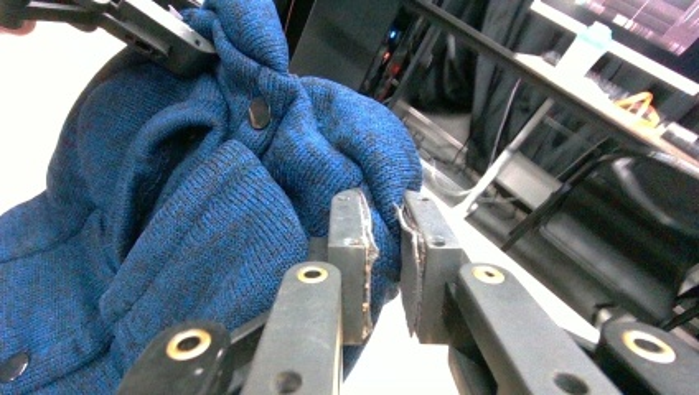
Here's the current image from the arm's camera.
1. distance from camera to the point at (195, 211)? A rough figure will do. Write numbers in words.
Ten centimetres
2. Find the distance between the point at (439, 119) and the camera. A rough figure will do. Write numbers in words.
Two hundred twenty-one centimetres
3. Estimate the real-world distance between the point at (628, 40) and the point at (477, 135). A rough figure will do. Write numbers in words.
Eighty-five centimetres
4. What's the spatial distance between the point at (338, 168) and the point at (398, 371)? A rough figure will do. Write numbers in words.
Twenty centimetres
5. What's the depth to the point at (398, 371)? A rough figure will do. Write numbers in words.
Twenty-five centimetres
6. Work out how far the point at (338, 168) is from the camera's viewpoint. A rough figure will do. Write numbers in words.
Ten centimetres
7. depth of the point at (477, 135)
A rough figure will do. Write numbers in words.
Two hundred centimetres
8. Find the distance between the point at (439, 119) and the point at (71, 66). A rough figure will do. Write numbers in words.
Two hundred six centimetres
